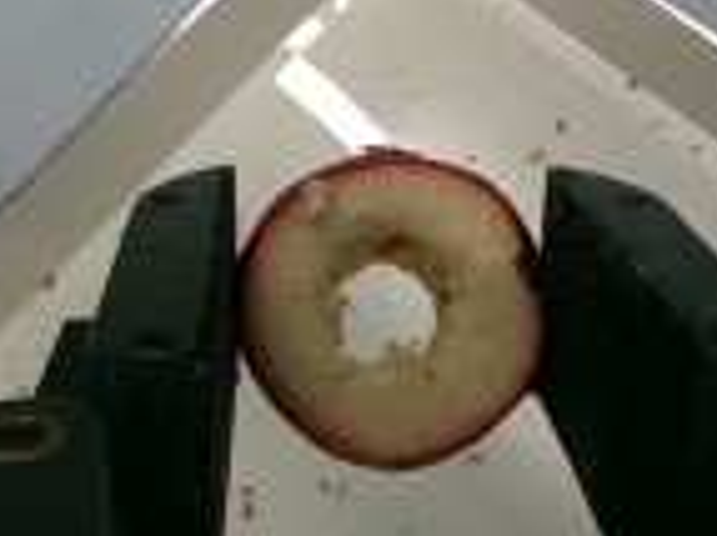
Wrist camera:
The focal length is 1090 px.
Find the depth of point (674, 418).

The image puts point (674, 418) at a depth of 7.3 centimeters.

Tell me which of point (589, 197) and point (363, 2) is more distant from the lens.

Of the pair point (589, 197) and point (363, 2), the one farther out is point (363, 2).

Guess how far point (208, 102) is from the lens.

The estimated depth of point (208, 102) from the camera is 20.9 centimeters.

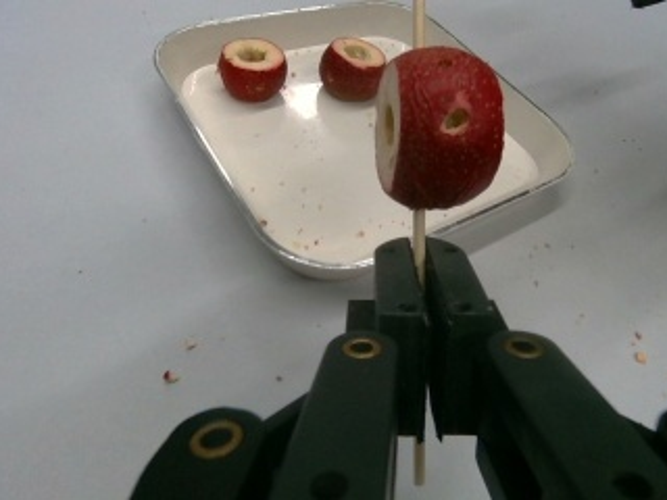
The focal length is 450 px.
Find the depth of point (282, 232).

The image puts point (282, 232) at a depth of 16.8 centimeters.

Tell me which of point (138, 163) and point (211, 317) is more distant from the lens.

Of the pair point (138, 163) and point (211, 317), the one farther out is point (138, 163).

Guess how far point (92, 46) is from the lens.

The estimated depth of point (92, 46) from the camera is 22.5 centimeters.

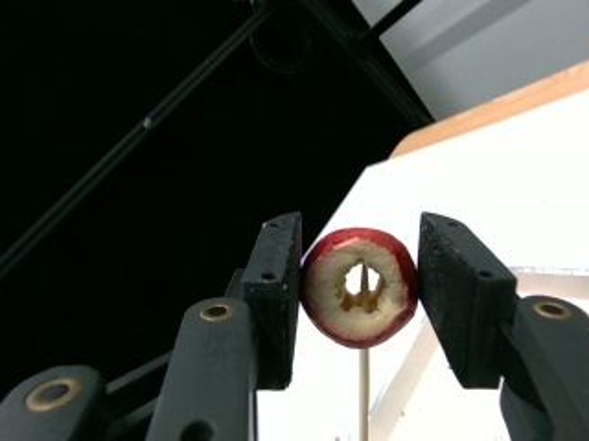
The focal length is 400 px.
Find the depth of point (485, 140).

The image puts point (485, 140) at a depth of 41.4 centimeters.

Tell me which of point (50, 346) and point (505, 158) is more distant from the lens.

Of the pair point (50, 346) and point (505, 158), the one farther out is point (50, 346).

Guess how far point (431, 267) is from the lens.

The estimated depth of point (431, 267) from the camera is 8.9 centimeters.

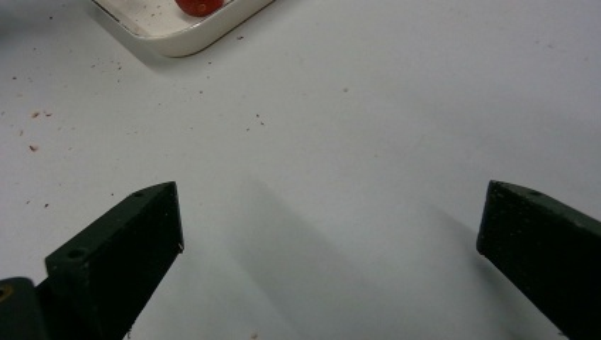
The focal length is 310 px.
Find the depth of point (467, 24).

The image puts point (467, 24) at a depth of 15.9 centimeters.

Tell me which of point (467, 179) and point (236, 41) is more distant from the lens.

Of the pair point (467, 179) and point (236, 41), the one farther out is point (236, 41).

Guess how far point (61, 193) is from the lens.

The estimated depth of point (61, 193) from the camera is 14.5 centimeters.

